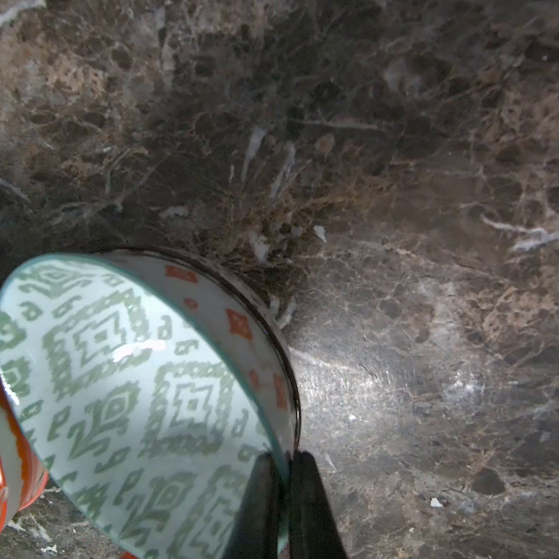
Prompt: Is the pale green patterned bowl seen at column 145, row 426 less than 17 centimeters away from the gripper tips or not? True or false?
Response: true

